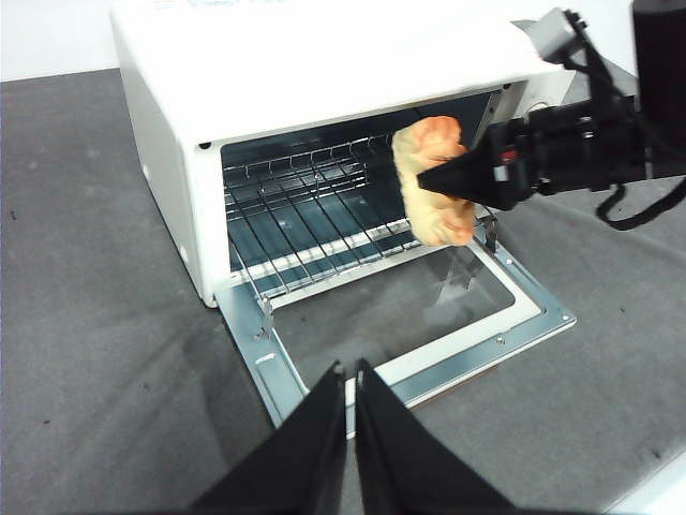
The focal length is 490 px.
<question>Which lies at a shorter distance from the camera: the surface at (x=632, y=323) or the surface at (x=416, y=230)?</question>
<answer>The surface at (x=416, y=230)</answer>
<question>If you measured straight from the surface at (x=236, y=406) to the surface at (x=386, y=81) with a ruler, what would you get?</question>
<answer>28.2 cm</answer>
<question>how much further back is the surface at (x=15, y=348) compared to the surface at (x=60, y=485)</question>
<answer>6.3 cm</answer>
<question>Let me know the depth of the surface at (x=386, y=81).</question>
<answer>36.8 cm</answer>
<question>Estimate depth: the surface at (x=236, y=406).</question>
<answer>39.5 cm</answer>
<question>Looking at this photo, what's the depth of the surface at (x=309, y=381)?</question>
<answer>41.8 cm</answer>
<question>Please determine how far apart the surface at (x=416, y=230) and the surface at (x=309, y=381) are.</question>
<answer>16.1 cm</answer>
